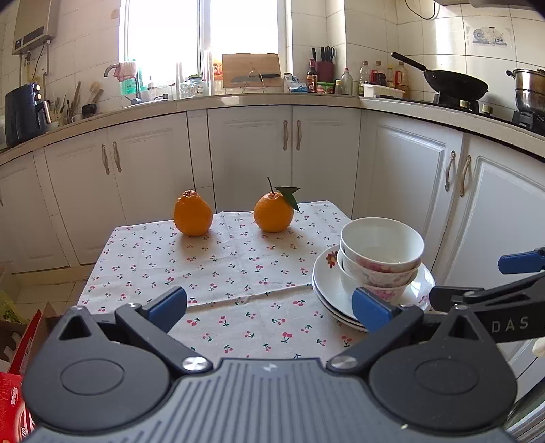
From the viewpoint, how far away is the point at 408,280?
10.46 inches

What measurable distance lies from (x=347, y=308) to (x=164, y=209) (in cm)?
103.8

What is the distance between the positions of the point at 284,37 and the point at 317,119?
31.33 inches

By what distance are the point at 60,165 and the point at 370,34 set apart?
1.867 meters

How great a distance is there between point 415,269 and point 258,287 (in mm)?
228

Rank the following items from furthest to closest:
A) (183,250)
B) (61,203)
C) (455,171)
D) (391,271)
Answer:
(61,203) > (455,171) > (183,250) > (391,271)

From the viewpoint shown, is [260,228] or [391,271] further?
[260,228]

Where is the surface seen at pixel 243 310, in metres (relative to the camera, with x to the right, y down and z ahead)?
(-0.036, 0.112, 0.339)

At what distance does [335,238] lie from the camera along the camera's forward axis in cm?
50.6

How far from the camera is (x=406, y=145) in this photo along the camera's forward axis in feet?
2.886

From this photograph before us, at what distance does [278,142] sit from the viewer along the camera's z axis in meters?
1.121

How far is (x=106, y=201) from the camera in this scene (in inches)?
40.21

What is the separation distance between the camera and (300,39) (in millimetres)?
1299

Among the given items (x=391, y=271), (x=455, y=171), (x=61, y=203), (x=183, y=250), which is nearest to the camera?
(x=391, y=271)

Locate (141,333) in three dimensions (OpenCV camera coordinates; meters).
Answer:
(-0.042, 0.034, 0.070)

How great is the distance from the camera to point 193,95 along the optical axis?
48.34 inches

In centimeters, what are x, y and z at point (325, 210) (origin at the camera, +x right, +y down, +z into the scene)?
(13.7, -4.6, 61.9)

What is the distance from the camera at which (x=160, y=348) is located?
6.3 cm

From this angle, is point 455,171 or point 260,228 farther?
point 455,171

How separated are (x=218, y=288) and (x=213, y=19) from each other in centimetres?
167.6

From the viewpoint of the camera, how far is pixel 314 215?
59.4 centimetres

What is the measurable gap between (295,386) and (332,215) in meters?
0.570

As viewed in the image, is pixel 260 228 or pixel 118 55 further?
pixel 118 55
